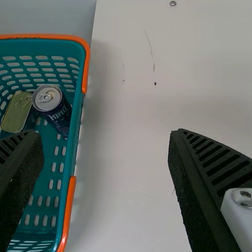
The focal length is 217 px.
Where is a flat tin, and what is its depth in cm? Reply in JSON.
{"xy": [16, 112], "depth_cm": 49.0}
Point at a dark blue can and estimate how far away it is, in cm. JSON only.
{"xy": [57, 110], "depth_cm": 37.9}
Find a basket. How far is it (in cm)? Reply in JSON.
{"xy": [75, 115], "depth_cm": 31.1}
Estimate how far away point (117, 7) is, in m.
0.47
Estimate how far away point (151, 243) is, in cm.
29.9
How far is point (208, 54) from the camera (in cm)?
41.4
